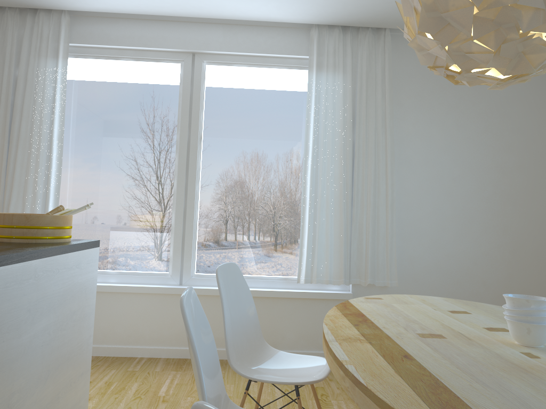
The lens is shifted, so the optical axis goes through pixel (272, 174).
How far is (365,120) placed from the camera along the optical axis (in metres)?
3.82

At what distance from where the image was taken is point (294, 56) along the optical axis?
394cm

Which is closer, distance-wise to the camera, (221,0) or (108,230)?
(221,0)

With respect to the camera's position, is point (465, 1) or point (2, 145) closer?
point (465, 1)

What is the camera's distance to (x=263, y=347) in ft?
7.45

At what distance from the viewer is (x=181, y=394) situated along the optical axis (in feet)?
9.62

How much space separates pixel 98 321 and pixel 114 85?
191cm

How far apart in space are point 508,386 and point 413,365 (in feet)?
0.79

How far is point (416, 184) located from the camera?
152 inches

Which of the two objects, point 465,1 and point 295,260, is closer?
point 465,1

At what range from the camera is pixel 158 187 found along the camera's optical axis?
3.87 metres

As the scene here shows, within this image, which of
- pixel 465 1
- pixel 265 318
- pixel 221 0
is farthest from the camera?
pixel 265 318

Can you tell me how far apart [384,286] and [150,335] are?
1.89 metres

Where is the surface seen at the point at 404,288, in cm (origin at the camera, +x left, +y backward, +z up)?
(-106, -379, -92)

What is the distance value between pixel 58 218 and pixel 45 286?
47cm

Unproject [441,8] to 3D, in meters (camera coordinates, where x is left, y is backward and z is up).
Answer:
(-0.52, -1.46, 0.51)

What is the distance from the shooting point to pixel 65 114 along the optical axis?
3.89 meters

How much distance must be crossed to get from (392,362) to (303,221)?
2449 mm

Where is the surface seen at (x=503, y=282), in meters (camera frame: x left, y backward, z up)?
(-1.87, -3.83, -0.88)

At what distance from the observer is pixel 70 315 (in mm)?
2312

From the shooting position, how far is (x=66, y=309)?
2.26 meters

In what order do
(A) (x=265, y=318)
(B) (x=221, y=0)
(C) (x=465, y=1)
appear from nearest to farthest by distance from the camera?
(C) (x=465, y=1) → (B) (x=221, y=0) → (A) (x=265, y=318)

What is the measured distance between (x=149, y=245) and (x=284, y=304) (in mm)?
1185
